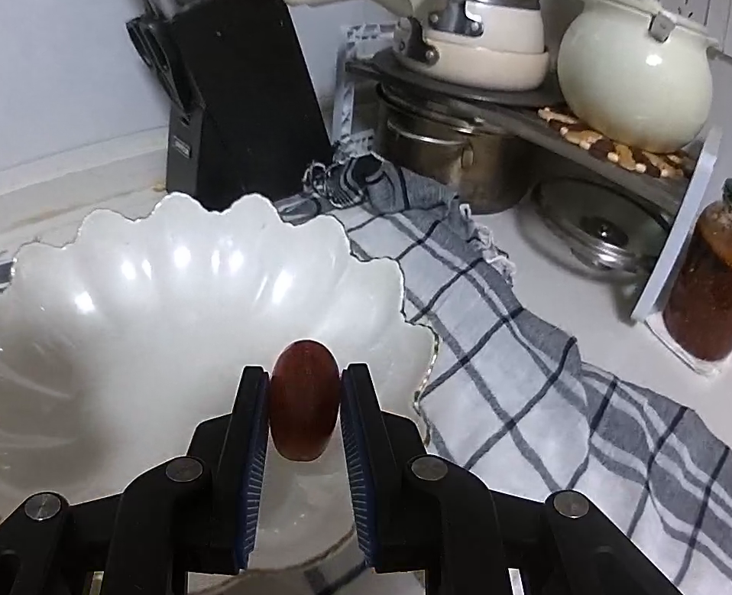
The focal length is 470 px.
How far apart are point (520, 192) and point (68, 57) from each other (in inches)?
19.98

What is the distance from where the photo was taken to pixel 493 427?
29.2 centimetres

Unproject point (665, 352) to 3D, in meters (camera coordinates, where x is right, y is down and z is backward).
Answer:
(0.274, 0.055, -0.366)

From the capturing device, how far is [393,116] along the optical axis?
0.468 meters

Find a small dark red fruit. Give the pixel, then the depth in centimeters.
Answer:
(305, 401), 11.6 centimeters

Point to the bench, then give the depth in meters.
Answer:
[641, 365], 0.353 meters

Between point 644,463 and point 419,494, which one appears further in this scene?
point 644,463

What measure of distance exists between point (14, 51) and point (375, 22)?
400 mm

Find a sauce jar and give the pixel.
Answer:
(729,269)

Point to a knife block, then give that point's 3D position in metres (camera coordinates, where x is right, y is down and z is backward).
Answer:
(244,89), at (-0.104, -0.181, -0.374)

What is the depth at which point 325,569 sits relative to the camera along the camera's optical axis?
0.705ft

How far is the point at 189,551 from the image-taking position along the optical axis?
0.062m

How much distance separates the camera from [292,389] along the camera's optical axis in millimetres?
116

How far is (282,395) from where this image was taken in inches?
4.56

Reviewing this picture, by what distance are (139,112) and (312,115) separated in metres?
0.190

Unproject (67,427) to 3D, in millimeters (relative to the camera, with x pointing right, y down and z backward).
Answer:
(-179, 85, -239)

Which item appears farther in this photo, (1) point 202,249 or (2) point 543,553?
(1) point 202,249

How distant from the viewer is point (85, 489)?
0.213 metres

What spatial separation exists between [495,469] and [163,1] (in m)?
0.408

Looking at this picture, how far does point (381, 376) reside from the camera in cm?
27.4

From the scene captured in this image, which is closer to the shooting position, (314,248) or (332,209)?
(314,248)
